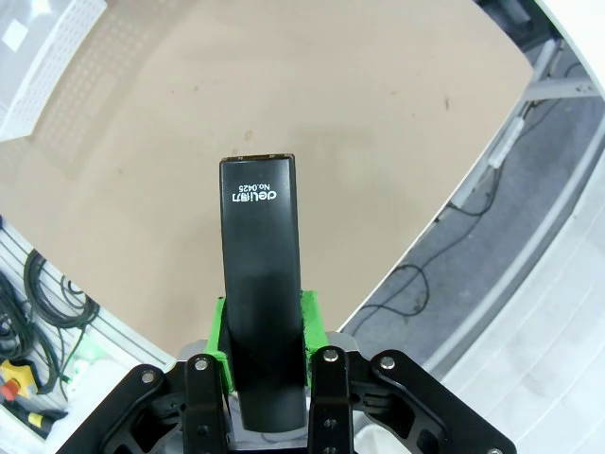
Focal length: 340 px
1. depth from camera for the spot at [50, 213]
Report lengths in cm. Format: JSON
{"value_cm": 36}
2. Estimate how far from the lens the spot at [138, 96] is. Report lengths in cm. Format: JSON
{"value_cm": 33}
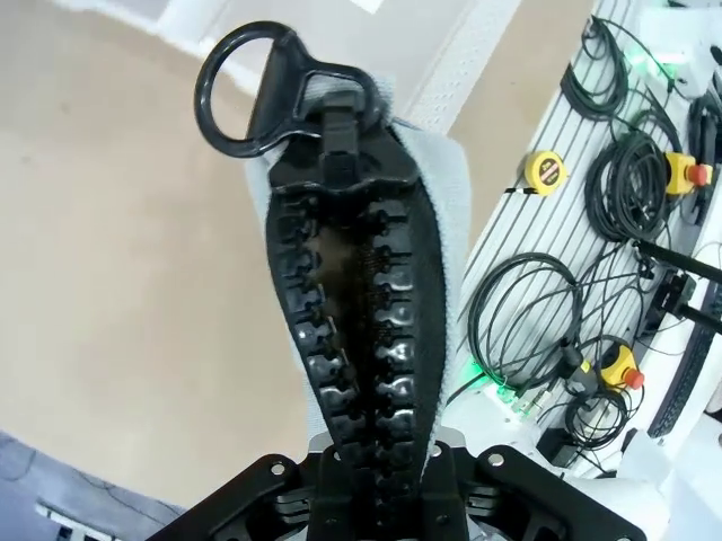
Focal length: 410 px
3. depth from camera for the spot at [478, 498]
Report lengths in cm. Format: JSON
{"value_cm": 10}
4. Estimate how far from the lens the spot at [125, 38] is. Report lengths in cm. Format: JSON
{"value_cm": 26}
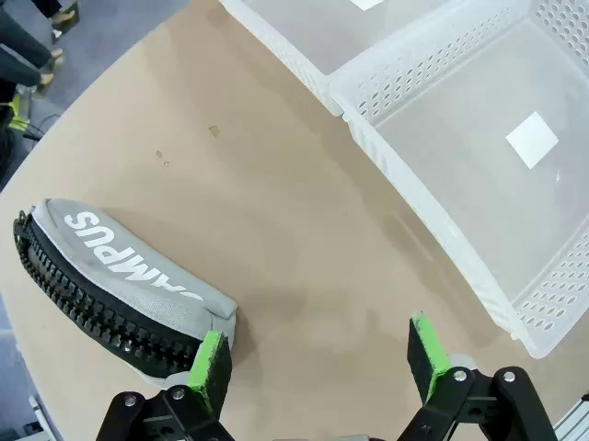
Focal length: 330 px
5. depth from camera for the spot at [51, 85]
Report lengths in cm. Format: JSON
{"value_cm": 165}
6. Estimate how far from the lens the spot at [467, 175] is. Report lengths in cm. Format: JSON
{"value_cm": 24}
